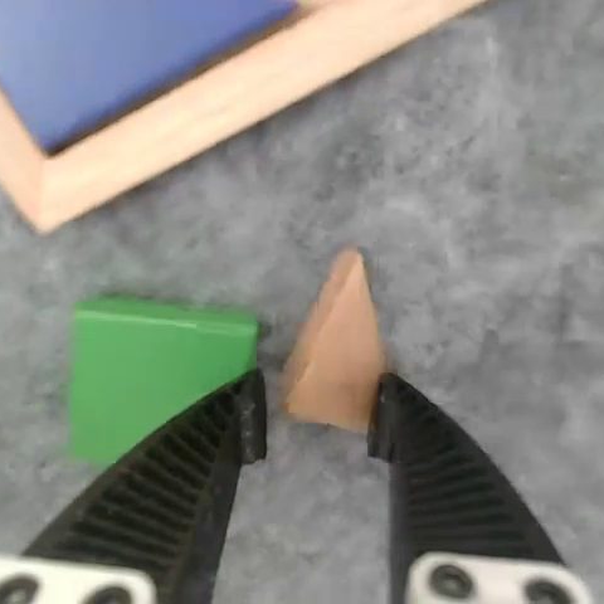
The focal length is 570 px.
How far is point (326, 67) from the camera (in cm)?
9.7
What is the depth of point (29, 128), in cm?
9.8
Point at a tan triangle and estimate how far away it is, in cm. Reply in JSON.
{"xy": [335, 346], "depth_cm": 12.1}
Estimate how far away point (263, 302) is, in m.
0.12
